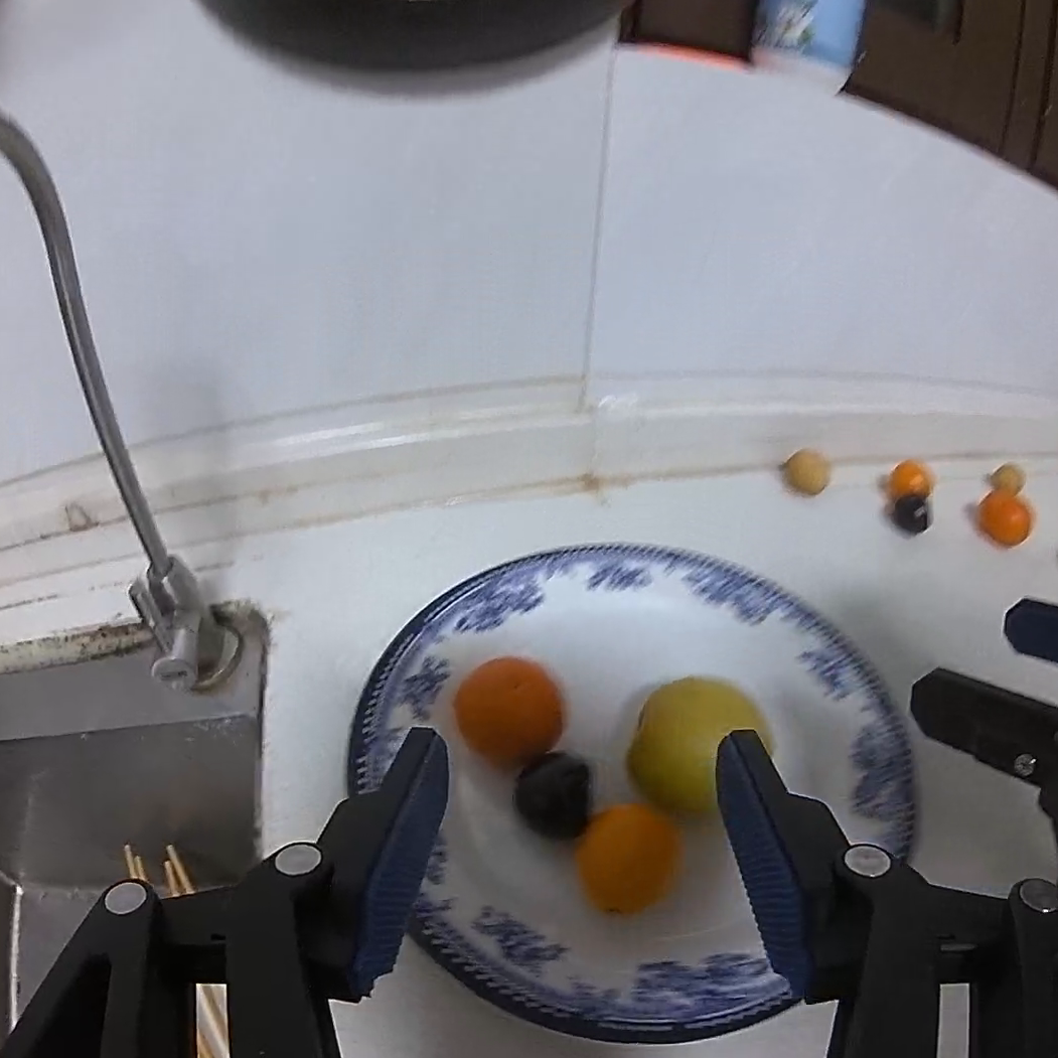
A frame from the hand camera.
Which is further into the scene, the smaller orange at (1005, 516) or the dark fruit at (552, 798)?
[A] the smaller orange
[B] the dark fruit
A

